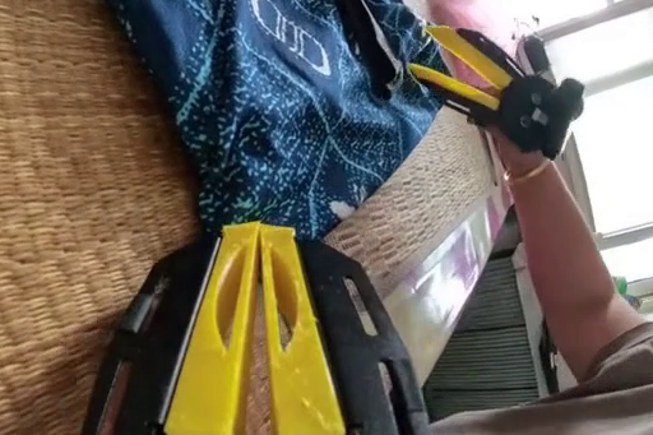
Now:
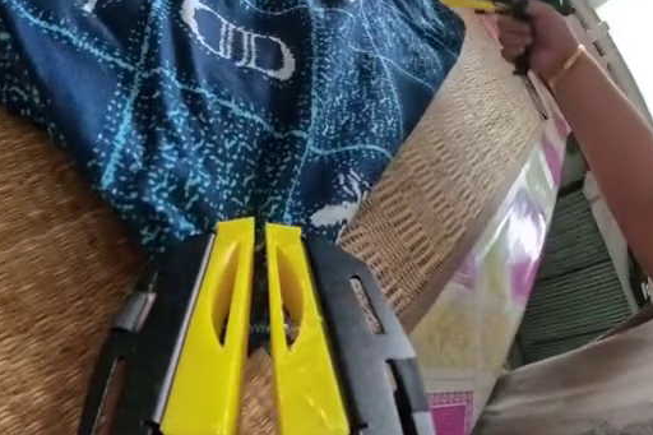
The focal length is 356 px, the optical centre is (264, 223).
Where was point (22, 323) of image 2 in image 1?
[87, 187]
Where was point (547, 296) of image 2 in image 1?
[460, 348]
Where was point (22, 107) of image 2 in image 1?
[118, 12]
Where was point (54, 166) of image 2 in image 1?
[136, 65]
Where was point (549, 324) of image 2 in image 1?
[456, 374]
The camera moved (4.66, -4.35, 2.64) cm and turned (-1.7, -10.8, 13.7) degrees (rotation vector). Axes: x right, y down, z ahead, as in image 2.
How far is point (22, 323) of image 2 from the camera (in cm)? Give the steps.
In image 1: (87, 187)
Lens distortion: too large to triangulate
Depth: about 11.6 cm
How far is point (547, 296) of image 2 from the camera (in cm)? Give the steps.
In image 1: (460, 348)
Lens distortion: too large to triangulate
Depth: about 149.6 cm
